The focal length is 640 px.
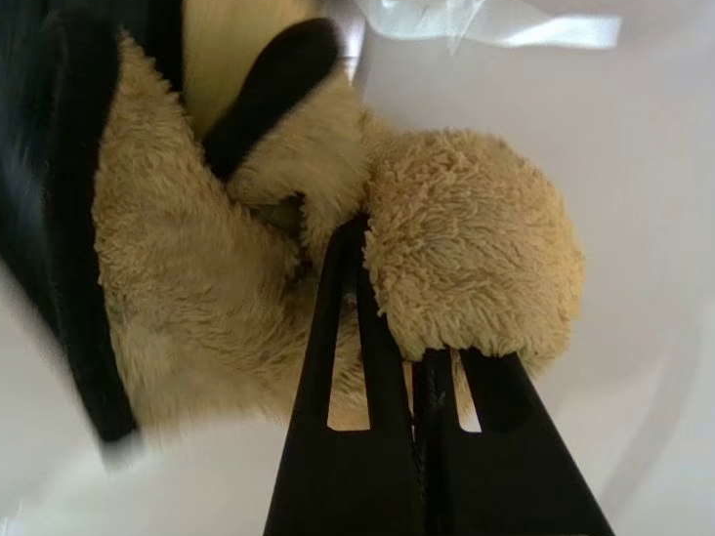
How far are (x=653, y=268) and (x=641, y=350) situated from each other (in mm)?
29

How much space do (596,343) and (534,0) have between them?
0.364ft

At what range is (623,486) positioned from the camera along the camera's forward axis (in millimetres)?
217

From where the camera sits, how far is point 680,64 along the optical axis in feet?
0.611

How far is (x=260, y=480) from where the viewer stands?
0.702 ft

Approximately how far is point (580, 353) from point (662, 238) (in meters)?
0.046

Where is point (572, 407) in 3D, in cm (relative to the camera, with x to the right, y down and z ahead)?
(7.4, 4.8, 22.0)

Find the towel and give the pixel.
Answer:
(220,277)

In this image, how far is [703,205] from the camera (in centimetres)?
19.8

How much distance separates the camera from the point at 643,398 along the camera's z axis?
0.710 ft

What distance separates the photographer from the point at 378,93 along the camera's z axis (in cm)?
19.0

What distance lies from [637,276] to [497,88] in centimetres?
7.6

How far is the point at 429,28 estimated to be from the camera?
18.5 centimetres

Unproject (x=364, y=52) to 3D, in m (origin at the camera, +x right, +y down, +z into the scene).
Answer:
(0.002, -0.064, 0.187)

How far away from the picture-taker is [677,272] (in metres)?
0.205
